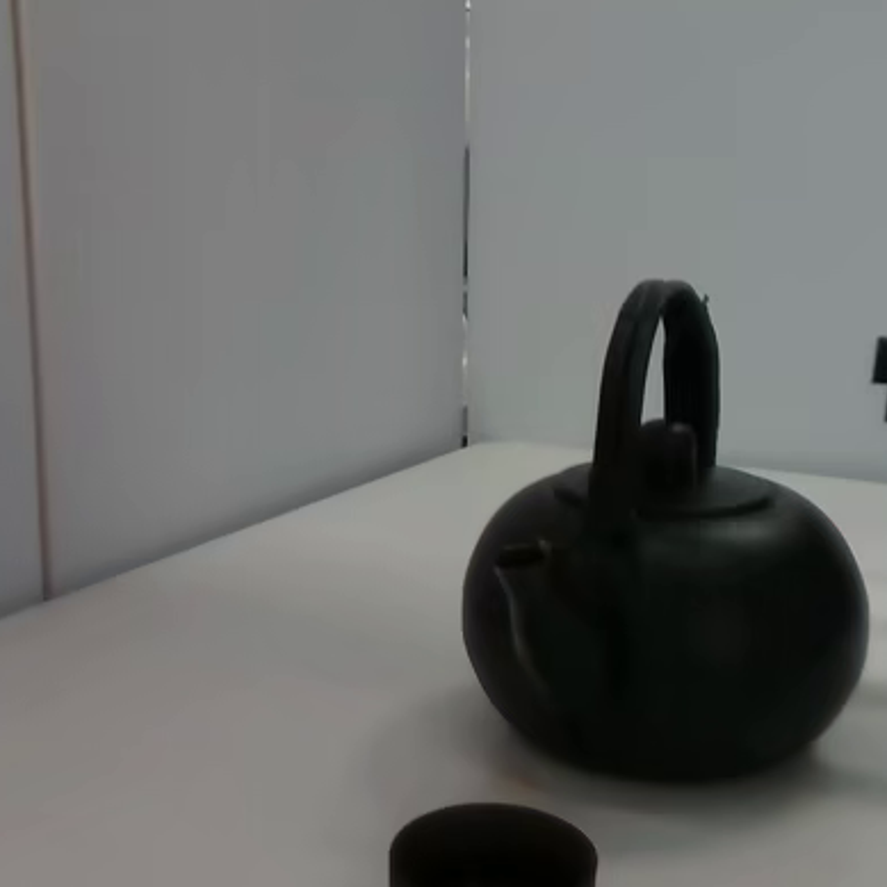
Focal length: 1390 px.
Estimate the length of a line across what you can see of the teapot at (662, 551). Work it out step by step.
Real size ≈ 11.5 cm
Edge pixels: (473, 662), (776, 485)
Size in the image = sqrt((776 - 473)^2 + (662 - 485)^2) = 351 px
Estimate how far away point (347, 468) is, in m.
0.843
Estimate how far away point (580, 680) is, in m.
0.407
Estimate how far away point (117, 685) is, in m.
0.529
